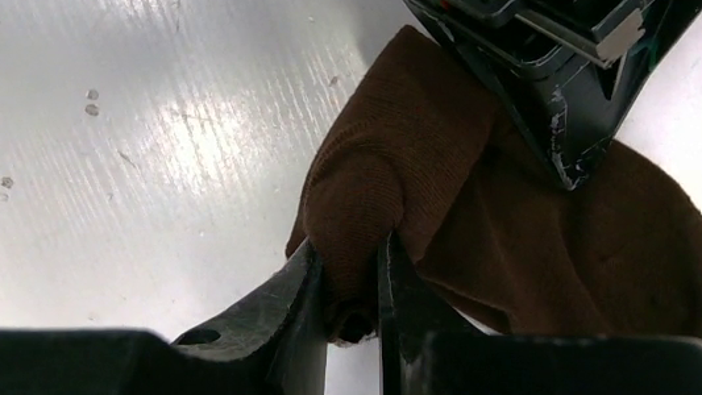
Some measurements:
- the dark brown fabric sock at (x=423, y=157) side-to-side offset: Right: 1.8 cm.
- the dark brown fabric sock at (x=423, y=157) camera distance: 14.0 cm.
